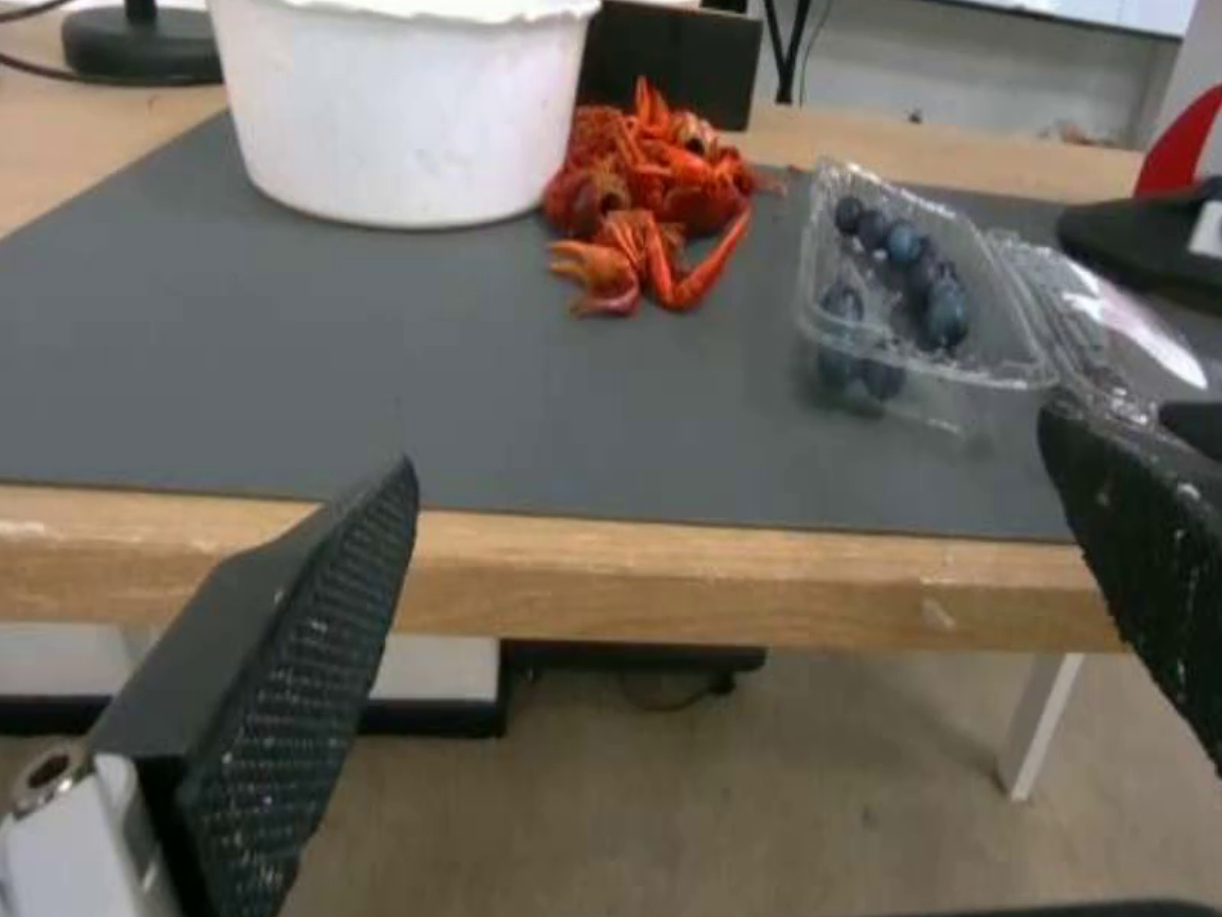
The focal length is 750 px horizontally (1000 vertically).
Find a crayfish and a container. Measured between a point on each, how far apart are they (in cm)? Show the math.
Crayfish: at (648, 180), depth ~ 43.2 cm
Container: at (398, 80), depth ~ 37.4 cm
Offset in the image plane ~ 12.8 cm
Depth offset = 43.2 - 37.4 = 5.8 cm
Straight-line distance = sqrt(offset in the image plane**2 + depth offset**2) = sqrt(12.8**2 + 5.8**2) = 14.1 cm
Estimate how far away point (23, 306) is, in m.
0.301
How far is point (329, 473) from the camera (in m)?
0.246
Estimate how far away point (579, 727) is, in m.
1.197
